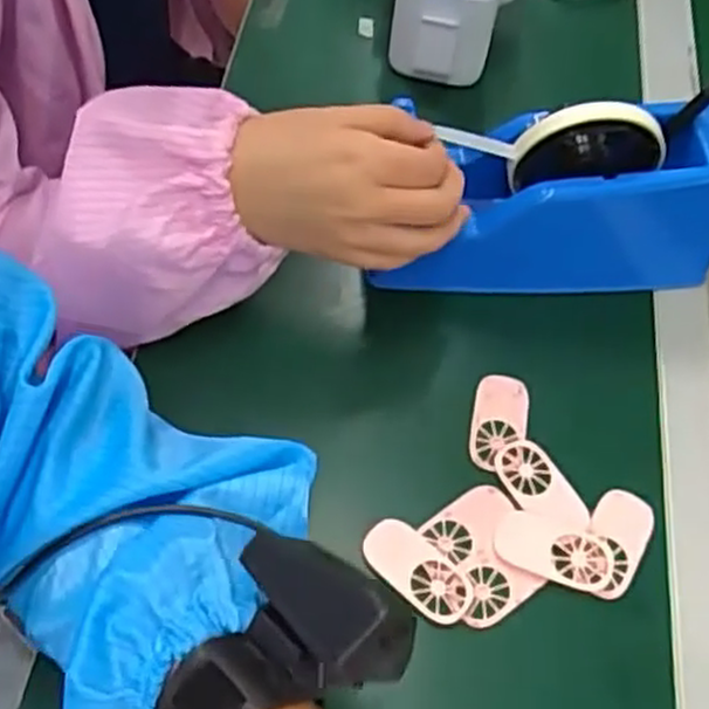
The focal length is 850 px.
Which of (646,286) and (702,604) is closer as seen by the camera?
(702,604)

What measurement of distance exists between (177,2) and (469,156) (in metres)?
0.482

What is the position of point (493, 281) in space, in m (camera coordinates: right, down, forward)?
(0.082, -0.043, 0.506)

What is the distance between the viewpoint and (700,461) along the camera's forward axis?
46.6 centimetres

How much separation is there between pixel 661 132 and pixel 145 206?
0.274 metres

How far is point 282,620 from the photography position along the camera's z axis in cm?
29.5

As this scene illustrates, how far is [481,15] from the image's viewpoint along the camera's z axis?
54.8cm

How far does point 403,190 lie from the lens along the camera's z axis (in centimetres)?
40.8

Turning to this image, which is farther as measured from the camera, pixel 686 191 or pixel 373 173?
pixel 686 191

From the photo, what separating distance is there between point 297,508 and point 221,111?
202 mm

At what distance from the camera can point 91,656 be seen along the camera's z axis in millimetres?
293

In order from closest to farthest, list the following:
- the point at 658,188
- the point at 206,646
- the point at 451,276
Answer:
1. the point at 206,646
2. the point at 658,188
3. the point at 451,276

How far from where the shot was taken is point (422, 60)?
580 mm

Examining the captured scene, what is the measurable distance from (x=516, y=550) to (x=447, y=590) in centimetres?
4.1

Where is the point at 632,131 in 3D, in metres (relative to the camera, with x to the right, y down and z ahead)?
(0.146, -0.118, 0.454)

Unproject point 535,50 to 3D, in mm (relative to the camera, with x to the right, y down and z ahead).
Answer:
(137, -231, 648)

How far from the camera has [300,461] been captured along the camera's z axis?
0.379m

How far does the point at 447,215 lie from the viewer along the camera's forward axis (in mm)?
429

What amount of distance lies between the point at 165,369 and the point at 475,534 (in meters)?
0.221

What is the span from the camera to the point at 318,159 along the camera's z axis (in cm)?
40.4

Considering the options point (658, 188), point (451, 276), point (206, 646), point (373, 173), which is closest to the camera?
point (206, 646)

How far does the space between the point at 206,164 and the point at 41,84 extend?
0.197 meters
